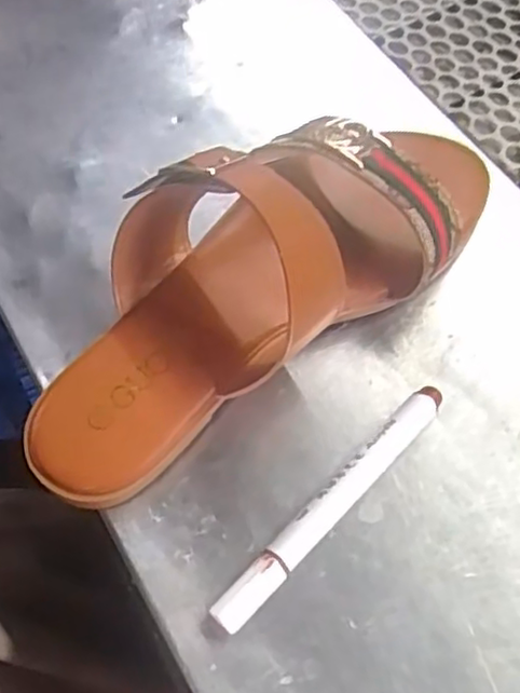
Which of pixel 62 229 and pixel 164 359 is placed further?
pixel 62 229

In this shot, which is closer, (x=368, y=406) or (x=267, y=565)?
(x=267, y=565)

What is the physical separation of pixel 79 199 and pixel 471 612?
0.253m

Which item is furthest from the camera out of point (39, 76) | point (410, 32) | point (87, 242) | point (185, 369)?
point (410, 32)

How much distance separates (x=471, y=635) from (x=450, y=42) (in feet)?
1.118

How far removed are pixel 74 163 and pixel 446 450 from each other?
0.748 feet

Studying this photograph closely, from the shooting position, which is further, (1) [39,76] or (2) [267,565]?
(1) [39,76]

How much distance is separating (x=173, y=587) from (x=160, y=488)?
0.040 meters

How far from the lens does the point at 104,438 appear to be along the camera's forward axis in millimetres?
279

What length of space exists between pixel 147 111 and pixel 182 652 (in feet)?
0.880

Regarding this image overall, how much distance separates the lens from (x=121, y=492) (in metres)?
0.276

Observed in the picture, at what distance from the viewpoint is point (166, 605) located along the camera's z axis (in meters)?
0.268

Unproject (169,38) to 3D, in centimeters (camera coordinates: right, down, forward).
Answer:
(-5.1, -17.3, 41.1)

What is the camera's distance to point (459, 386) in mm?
314

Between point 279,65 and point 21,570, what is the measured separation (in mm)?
306

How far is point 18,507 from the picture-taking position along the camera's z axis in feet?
1.297

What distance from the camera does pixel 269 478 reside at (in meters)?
0.295

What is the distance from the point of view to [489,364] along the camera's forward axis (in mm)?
320

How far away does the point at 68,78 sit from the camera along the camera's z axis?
0.397 meters

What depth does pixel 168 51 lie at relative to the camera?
406 mm

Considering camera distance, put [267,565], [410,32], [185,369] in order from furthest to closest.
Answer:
[410,32]
[185,369]
[267,565]

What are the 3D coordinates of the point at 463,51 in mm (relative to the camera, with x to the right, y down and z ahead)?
(120, -175, 448)

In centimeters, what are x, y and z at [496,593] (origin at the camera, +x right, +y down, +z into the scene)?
(8.8, 9.2, 27.8)
